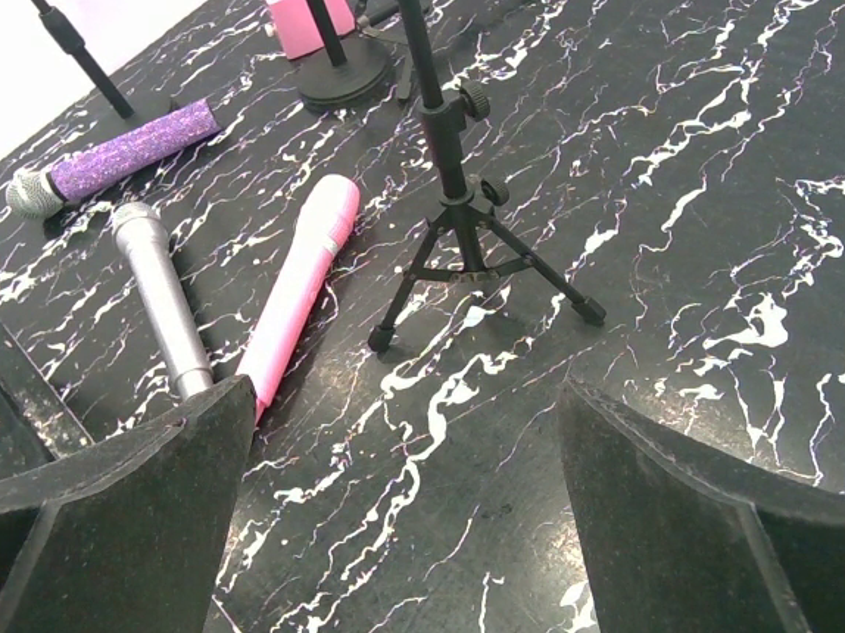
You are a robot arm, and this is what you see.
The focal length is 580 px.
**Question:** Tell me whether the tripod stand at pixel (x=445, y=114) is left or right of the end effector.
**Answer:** right

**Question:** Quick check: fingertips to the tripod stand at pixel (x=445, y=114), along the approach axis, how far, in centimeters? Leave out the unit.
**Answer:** 19.4

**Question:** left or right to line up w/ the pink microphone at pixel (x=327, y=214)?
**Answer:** left

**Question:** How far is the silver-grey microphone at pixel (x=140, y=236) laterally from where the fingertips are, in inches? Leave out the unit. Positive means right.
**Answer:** -9.4

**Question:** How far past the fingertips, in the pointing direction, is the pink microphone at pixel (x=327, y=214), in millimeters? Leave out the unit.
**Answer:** 283

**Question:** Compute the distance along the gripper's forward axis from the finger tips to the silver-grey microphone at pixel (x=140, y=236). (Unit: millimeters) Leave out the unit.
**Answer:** 304

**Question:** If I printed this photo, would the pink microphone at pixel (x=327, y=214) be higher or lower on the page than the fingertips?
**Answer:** higher

